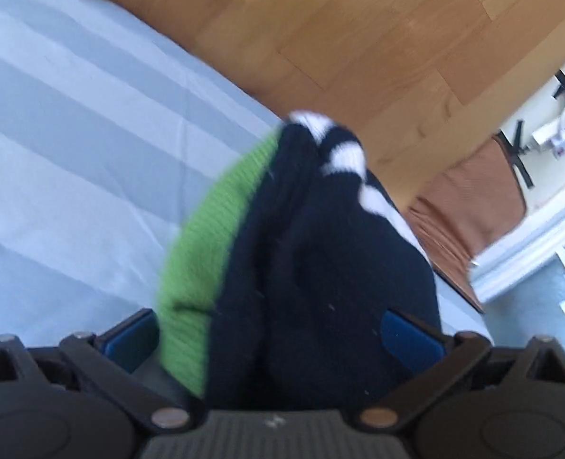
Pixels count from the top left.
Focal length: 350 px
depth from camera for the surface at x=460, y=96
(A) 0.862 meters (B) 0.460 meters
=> (B) 0.460 meters
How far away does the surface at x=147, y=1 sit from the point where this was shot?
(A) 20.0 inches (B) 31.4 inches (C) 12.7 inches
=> (C) 12.7 inches
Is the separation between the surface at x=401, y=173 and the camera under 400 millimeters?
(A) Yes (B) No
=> (B) No
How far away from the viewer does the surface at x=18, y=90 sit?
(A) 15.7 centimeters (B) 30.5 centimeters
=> (A) 15.7 centimeters
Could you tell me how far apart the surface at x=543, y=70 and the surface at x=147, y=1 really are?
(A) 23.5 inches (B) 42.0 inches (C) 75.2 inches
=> (A) 23.5 inches
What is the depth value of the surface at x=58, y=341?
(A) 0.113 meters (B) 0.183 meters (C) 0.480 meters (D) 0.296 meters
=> (A) 0.113 meters
